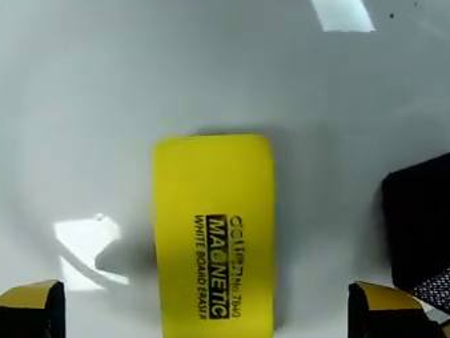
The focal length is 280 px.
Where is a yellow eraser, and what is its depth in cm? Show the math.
Position in the image: (213, 180)
Edge pixels: (156, 254), (273, 254)
Size in pixels = 273 - 156 = 117 px
Actual size ≈ 4.8 cm
Distance = focal length × actual size / size in pixels = 280 × 4.8 / 117 = 11.5 cm
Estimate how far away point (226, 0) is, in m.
0.14
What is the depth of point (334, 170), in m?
0.14
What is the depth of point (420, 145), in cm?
13.5
